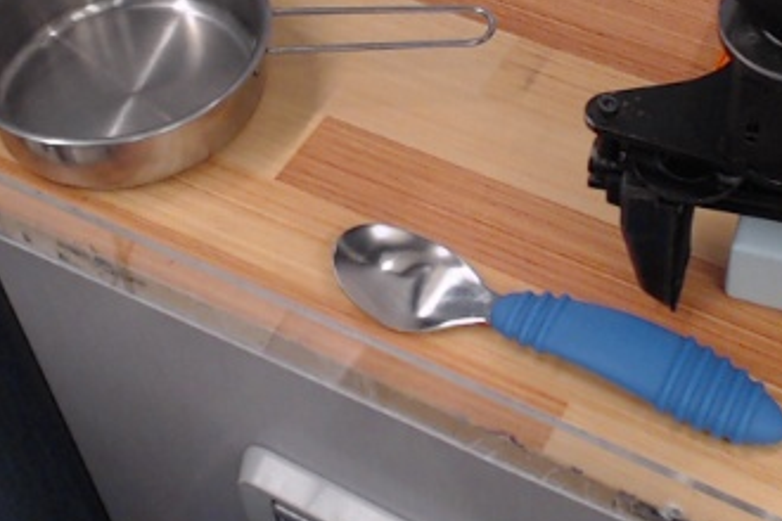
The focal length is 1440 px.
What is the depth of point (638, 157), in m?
0.375
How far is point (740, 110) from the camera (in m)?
0.342
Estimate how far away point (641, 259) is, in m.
0.394
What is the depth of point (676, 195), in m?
0.375
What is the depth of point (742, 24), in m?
0.329
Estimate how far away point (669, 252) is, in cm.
38.8
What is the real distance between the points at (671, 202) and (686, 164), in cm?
1.3
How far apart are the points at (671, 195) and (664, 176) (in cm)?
0.5
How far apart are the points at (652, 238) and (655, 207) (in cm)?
1.4
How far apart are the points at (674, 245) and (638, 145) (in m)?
0.029
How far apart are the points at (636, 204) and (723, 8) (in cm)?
6.8
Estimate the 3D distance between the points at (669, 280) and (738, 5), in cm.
10.2
